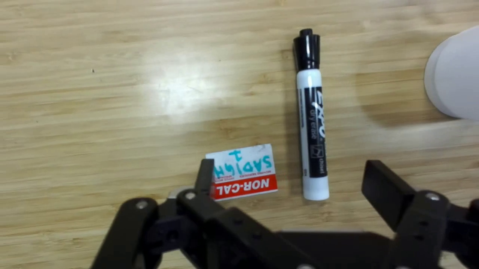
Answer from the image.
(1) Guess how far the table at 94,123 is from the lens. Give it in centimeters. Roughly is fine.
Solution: Depth: 20 cm.
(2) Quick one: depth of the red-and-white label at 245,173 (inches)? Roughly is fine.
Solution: Maybe 8 in.
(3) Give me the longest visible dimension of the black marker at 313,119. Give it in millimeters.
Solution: I'd guess 120 mm.
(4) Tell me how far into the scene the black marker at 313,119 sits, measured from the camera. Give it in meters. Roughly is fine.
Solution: About 0.19 m.
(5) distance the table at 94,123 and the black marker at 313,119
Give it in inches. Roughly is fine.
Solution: Best guess: 6 in.
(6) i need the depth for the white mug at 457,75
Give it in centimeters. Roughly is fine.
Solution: Roughly 18 cm.
